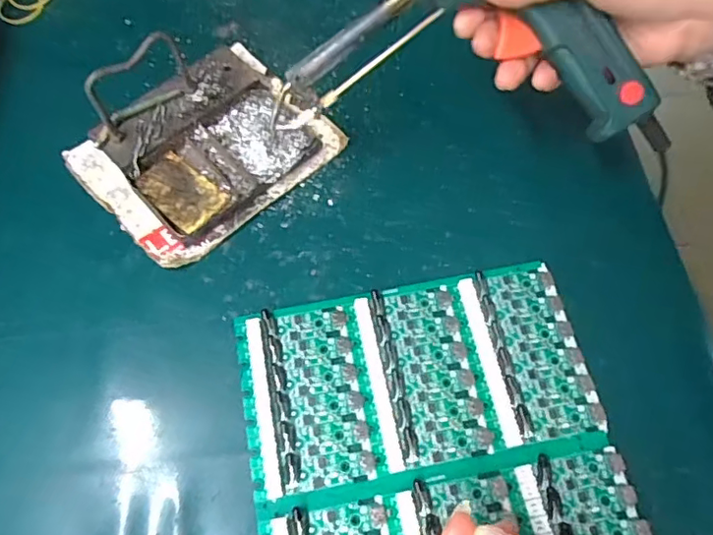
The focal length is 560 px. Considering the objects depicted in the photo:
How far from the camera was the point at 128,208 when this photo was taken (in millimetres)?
354

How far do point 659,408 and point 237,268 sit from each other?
254 millimetres

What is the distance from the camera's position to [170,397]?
0.308 m

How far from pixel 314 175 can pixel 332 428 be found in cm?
16.4

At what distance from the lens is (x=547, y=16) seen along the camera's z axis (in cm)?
29.6

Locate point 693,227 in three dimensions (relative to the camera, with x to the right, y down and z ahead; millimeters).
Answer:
(752, -89, 1246)

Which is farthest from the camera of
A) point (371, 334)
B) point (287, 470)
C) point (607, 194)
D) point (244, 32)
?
point (244, 32)

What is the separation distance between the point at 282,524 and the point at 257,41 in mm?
330

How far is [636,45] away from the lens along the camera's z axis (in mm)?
299

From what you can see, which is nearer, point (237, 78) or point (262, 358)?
point (262, 358)

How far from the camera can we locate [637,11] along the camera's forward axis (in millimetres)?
286

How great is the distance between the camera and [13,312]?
1.074ft

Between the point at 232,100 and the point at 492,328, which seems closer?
the point at 492,328

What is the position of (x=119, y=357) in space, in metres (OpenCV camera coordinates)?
(-0.134, 0.051, 0.317)

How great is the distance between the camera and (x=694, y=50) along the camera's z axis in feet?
0.961

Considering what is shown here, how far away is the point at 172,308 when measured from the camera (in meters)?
0.328

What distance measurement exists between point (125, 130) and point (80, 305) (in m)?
0.113

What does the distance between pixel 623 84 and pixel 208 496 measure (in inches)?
12.20

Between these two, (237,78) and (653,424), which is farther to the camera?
(237,78)

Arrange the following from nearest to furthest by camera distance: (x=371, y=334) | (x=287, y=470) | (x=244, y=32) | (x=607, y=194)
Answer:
(x=287, y=470) → (x=371, y=334) → (x=607, y=194) → (x=244, y=32)

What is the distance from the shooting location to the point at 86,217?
0.354 m

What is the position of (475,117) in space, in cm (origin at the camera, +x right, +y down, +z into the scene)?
(8.2, -10.3, 38.5)

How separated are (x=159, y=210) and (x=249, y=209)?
0.054m
